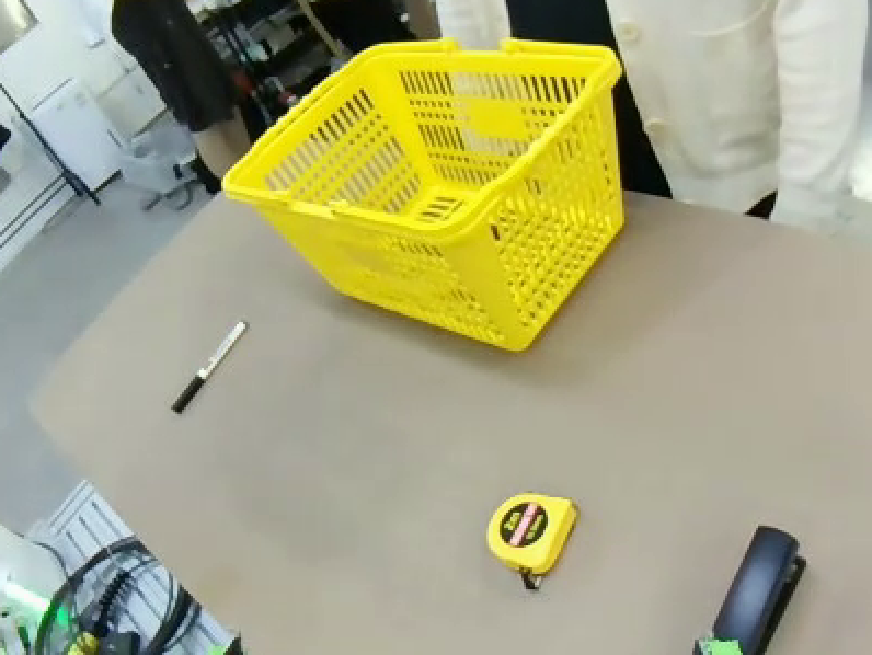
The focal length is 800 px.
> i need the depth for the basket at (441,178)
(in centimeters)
89.2 centimeters
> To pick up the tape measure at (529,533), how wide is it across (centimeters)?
5.8 centimeters
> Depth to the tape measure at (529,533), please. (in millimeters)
582 millimeters
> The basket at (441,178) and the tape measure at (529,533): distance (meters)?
0.480 meters
